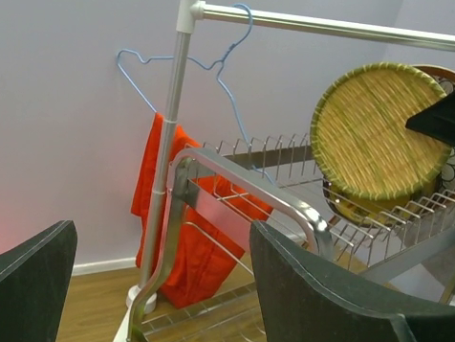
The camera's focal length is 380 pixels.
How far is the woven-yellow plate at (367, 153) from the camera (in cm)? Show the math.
True span ~ 17.6 cm
Edges: (373, 63), (384, 199)
Span in pixels = sqrt((384 - 373)**2 + (199 - 63)**2) = 136 px
Depth = focal length * true span / span in pixels = 380 * 17.6 / 136 = 49.2 cm
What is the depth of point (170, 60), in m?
0.734
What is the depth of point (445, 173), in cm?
48.7
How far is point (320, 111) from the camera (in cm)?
54.0
